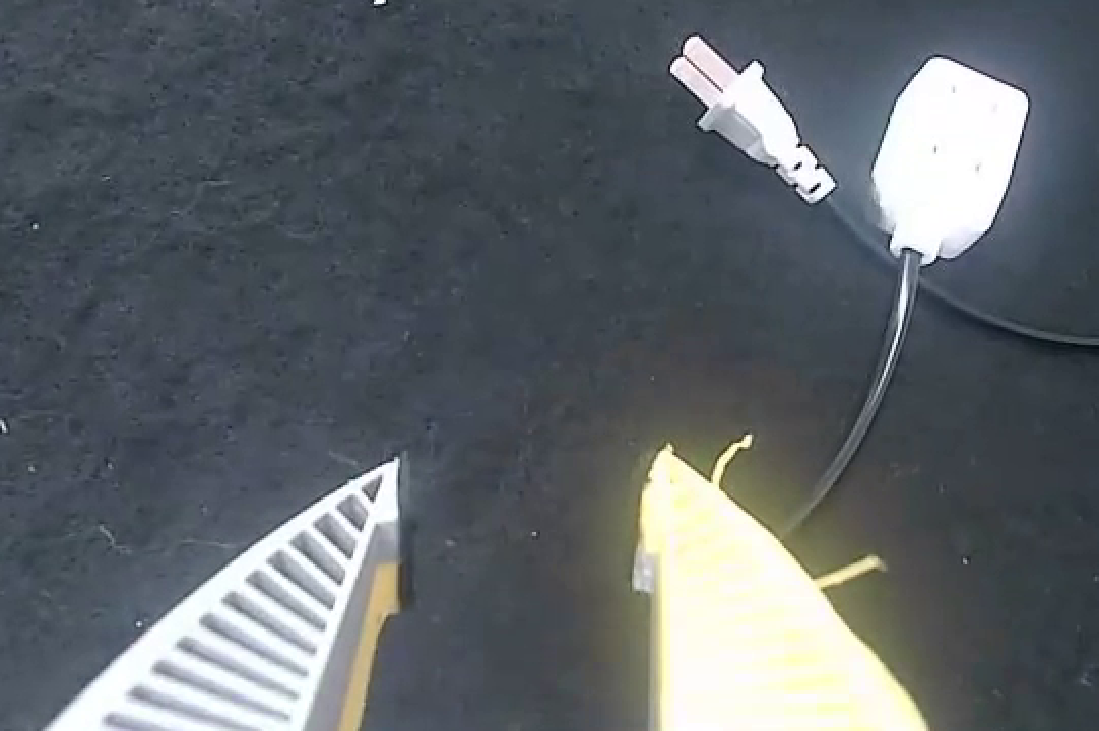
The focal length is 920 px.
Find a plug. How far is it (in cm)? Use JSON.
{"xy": [748, 114], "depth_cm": 24.9}
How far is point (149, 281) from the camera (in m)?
0.219
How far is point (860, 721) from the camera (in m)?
0.083
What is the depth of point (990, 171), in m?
0.248
